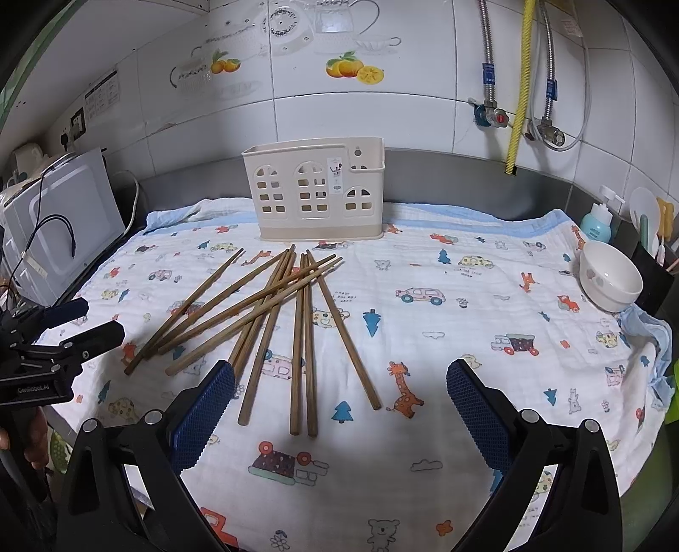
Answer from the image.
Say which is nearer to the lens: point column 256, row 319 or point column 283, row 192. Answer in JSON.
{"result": "point column 256, row 319"}
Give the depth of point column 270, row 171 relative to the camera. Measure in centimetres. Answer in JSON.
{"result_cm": 32.0}
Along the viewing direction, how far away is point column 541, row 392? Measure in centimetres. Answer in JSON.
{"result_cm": 17.2}
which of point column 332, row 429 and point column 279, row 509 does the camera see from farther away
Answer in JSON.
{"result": "point column 332, row 429"}
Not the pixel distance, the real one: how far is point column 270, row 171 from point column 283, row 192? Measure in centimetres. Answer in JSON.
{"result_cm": 3.5}
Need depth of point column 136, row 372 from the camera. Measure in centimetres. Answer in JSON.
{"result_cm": 20.6}
